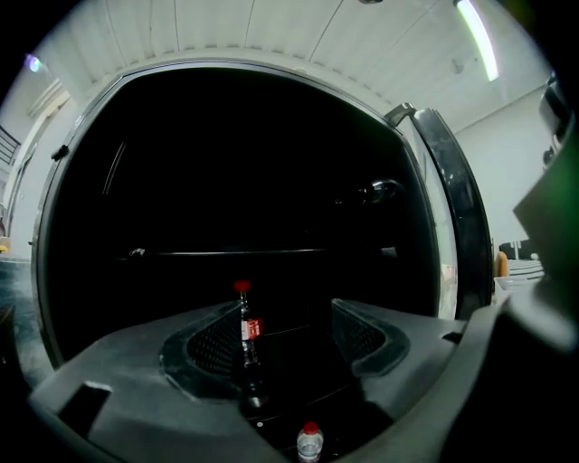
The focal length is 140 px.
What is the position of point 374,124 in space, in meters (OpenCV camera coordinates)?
(0.112, -0.141, 0.130)

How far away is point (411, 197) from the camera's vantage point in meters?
0.143

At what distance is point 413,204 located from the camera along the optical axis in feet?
0.460

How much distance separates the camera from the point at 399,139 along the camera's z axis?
0.144 meters

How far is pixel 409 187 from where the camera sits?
0.470 feet

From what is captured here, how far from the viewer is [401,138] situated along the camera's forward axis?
0.476 ft

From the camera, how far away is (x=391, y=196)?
0.163m

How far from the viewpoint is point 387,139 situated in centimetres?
14.4

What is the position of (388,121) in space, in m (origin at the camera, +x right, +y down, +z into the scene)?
(0.152, -0.169, 0.143)

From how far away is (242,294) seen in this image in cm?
23.5

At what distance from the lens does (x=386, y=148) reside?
15.1 cm
